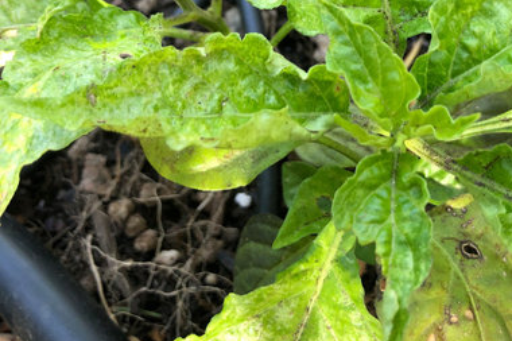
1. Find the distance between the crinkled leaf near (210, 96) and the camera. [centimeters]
34.7 cm
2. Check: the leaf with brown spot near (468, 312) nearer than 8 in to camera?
no
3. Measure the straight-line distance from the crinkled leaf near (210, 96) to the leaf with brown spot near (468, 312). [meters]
0.110 m
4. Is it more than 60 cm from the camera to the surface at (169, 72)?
no
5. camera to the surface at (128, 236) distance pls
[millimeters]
466 mm
